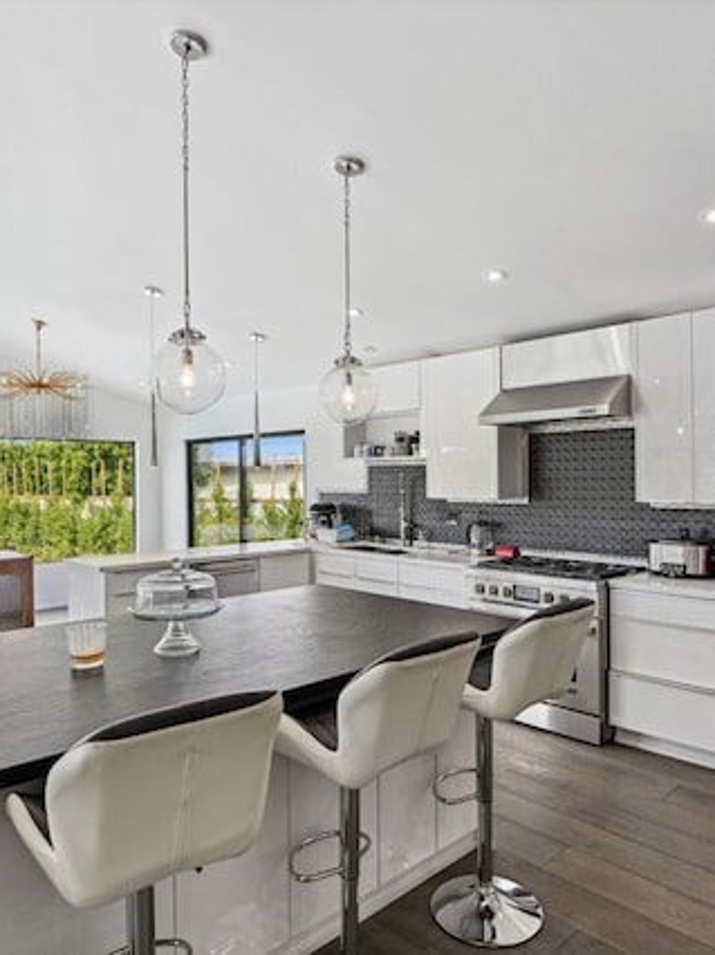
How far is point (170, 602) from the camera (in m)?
2.21
